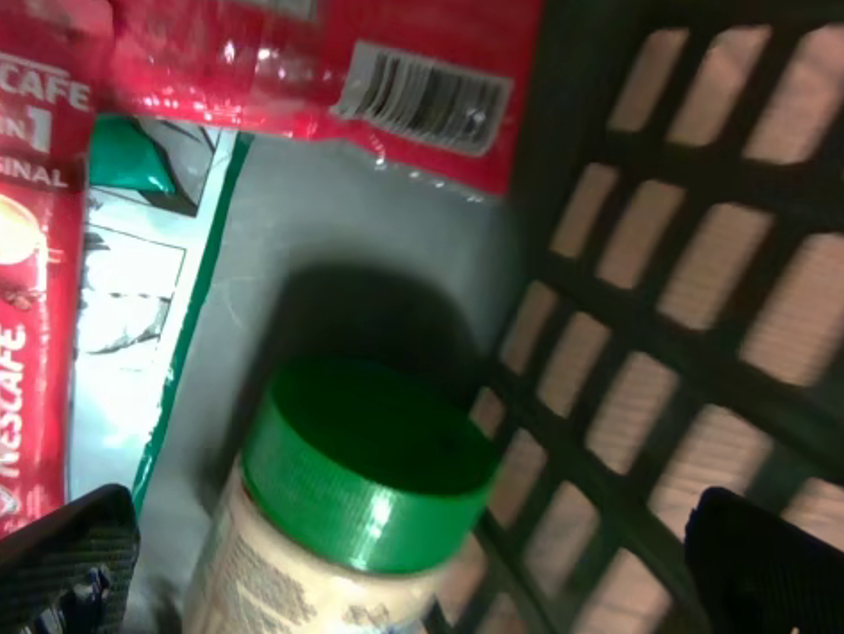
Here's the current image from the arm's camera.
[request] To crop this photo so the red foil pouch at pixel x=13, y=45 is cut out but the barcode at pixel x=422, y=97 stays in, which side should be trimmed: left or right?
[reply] left
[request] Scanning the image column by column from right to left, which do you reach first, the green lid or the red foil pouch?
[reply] the green lid
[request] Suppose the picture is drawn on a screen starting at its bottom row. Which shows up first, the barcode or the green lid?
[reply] the green lid
